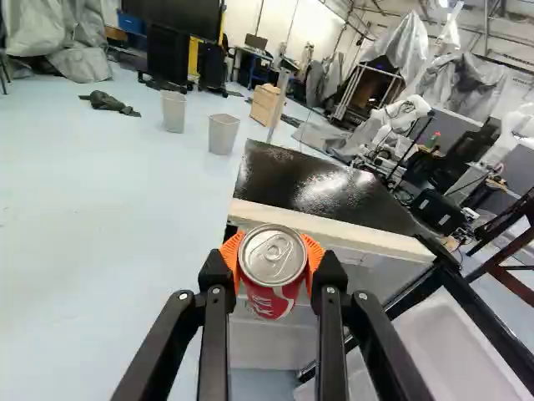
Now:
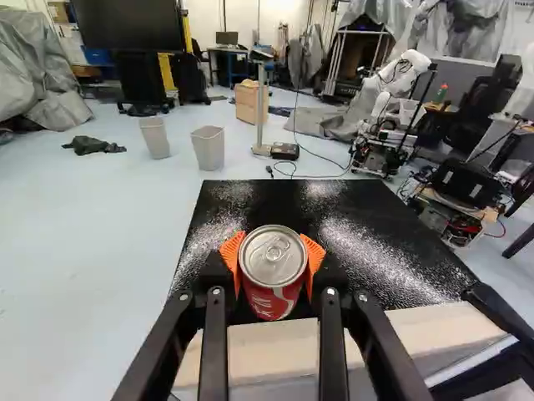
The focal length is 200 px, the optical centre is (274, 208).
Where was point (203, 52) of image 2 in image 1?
[230, 48]
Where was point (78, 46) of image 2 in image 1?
[113, 8]
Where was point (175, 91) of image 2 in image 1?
[196, 76]
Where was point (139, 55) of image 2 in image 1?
[173, 34]
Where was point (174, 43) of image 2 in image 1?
[208, 32]
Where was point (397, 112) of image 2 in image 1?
[394, 146]
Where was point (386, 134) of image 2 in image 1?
[381, 162]
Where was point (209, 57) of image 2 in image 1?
[234, 54]
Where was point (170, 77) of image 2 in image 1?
[195, 62]
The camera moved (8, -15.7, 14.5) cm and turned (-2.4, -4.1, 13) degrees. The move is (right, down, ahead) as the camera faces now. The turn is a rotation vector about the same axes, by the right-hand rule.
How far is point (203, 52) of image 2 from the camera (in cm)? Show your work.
In image 1: (230, 48)
Lens distortion: small
With the camera's turn undone = (230, 48) rotated by (2.4, 4.1, -13) degrees = (207, 50)
Parallax in x = 207 − 203 = 4 px, too small to triangulate
Depth by eye ≈ 574.1 cm
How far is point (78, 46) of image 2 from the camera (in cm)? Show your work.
In image 1: (113, 8)
Lens distortion: too large to triangulate
Depth by eye ≈ 351.6 cm
